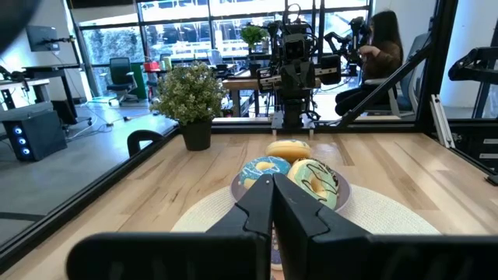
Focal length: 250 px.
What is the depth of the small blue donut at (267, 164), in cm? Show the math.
Real size ≈ 8.1 cm
Edges: (239, 178), (286, 161)
Size in the image = √((286 - 239)² + (178 - 161)²) = 50 px
Distance from the camera = focal length × real size / size in the image = 250 × 8.1 / 50 = 40.5 cm
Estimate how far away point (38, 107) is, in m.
2.955
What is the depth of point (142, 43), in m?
4.103
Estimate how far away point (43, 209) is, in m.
1.838
